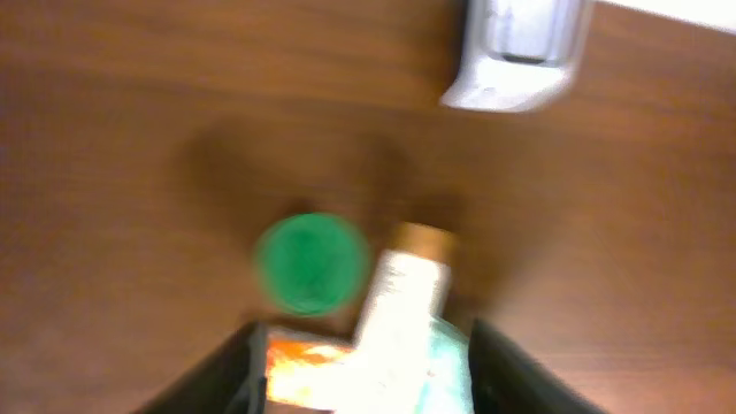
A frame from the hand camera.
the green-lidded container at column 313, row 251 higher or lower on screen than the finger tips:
higher
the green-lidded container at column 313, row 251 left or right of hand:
left
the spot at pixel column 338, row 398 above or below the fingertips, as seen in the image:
below
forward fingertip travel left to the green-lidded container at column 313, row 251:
5 inches
